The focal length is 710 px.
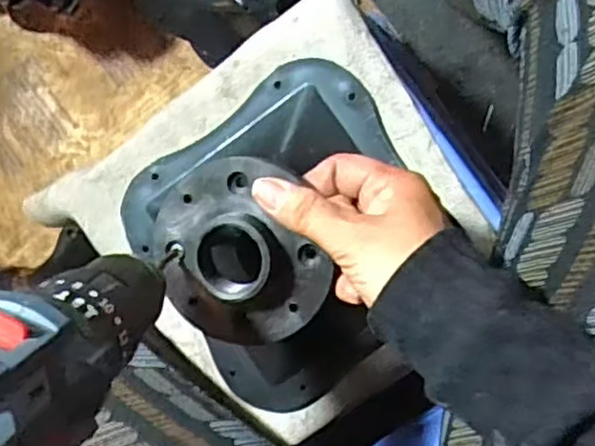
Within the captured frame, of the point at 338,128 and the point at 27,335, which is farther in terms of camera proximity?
the point at 338,128

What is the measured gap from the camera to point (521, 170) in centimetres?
37.0

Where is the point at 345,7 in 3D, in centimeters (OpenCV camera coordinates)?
(3.1, -14.0, 45.8)

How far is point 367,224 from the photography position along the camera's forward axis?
333 millimetres

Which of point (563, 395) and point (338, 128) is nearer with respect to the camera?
point (563, 395)

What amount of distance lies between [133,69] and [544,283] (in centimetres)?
56.5

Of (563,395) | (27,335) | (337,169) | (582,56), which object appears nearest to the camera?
(27,335)

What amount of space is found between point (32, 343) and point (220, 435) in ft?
0.741

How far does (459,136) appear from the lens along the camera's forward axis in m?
0.727

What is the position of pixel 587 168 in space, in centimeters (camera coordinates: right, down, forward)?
(13.6, -2.6, 32.6)

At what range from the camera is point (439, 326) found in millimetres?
307

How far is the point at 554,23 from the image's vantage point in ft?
1.135

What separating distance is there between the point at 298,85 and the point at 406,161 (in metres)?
0.086

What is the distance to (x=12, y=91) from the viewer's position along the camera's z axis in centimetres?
78.9

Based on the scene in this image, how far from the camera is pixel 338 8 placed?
1.508ft

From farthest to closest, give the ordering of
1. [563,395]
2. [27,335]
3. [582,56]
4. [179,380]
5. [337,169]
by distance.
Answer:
[179,380], [337,169], [582,56], [563,395], [27,335]

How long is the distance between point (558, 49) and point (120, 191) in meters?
0.297

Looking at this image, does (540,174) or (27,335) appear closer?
(27,335)

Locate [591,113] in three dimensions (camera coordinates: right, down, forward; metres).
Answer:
(0.138, -0.051, 0.326)

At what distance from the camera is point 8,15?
0.786 meters

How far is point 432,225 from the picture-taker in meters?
0.333

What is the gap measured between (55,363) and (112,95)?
58.3 centimetres

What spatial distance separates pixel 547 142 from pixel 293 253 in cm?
14.0
